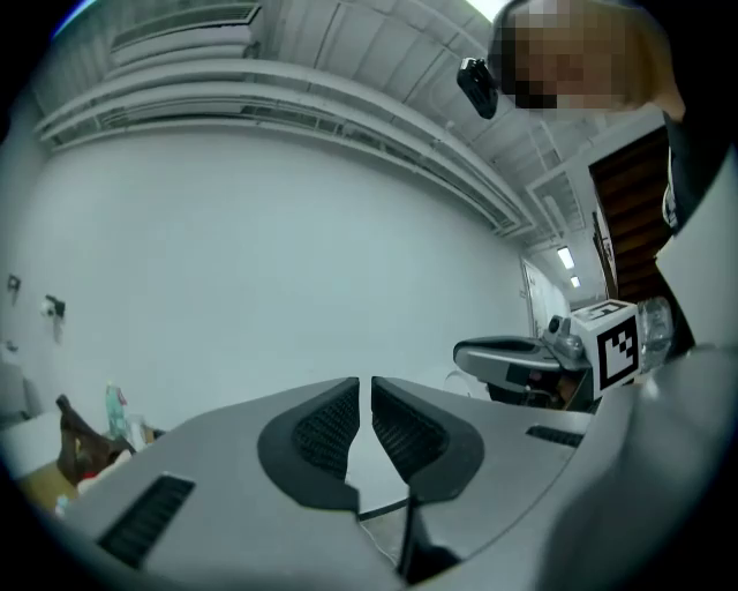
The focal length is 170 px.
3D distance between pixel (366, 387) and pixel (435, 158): 64.9 in
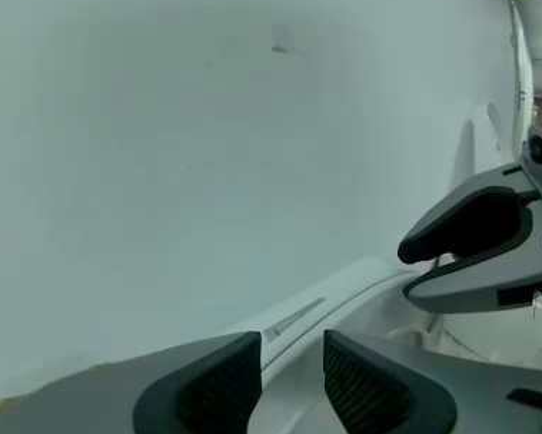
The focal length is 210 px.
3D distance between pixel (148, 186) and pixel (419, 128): 24.2 in
